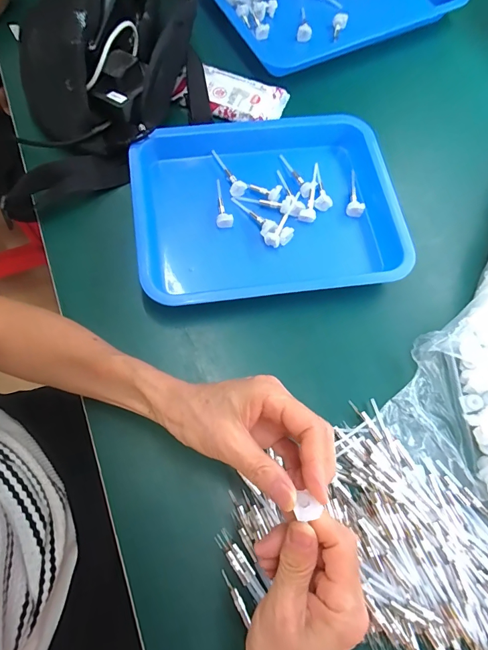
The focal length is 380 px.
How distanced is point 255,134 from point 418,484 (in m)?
0.414

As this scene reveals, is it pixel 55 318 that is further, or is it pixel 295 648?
pixel 55 318

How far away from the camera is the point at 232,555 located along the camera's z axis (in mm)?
306

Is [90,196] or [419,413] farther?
[90,196]

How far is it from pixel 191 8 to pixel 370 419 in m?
0.495

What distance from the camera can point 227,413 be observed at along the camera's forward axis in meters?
0.249

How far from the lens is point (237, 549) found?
0.308m

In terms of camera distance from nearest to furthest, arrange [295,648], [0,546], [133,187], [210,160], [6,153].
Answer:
[295,648] → [0,546] → [133,187] → [210,160] → [6,153]

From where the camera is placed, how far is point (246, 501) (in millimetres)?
323

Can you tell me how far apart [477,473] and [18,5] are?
0.814 metres

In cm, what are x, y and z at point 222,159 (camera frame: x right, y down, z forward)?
(-3.1, -20.0, 48.1)

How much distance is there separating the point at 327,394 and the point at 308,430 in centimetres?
14.3

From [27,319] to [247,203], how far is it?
10.54 inches

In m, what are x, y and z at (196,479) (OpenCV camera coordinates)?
(-0.046, 0.144, 0.335)

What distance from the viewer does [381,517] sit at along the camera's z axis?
31.0 centimetres

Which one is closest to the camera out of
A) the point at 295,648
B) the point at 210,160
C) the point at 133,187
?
the point at 295,648

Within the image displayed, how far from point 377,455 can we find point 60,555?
0.342 meters

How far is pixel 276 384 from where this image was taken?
0.839 ft

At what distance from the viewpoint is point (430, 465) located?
0.358m

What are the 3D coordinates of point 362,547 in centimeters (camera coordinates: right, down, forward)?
(9.4, 18.4, 30.7)

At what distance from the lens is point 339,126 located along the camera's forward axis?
1.587ft

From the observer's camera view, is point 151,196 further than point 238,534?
Yes

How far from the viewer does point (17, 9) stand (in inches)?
21.40
